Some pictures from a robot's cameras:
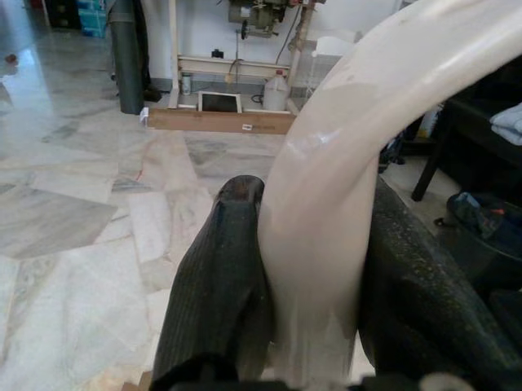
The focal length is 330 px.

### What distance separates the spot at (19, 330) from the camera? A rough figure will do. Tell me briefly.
It's roughly 776mm from the lens.

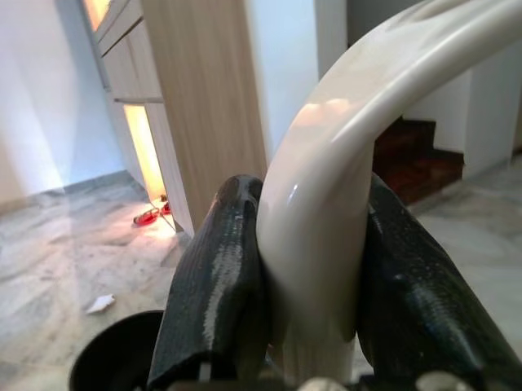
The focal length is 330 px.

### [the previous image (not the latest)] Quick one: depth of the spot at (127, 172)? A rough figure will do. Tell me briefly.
1367mm or so.

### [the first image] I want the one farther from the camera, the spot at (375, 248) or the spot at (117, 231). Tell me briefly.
The spot at (117, 231), I'd say.

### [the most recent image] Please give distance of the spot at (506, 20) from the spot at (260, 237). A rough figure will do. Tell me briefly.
I'd say 70mm.

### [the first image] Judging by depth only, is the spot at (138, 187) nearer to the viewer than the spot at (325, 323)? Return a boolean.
False

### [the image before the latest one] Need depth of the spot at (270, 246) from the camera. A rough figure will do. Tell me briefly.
Maybe 61mm.

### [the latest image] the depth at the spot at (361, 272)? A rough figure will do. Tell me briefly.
It's roughly 64mm from the lens.

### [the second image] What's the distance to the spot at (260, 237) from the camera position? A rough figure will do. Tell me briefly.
It's roughly 66mm from the lens.

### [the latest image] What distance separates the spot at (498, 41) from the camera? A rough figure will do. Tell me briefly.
Roughly 78mm.

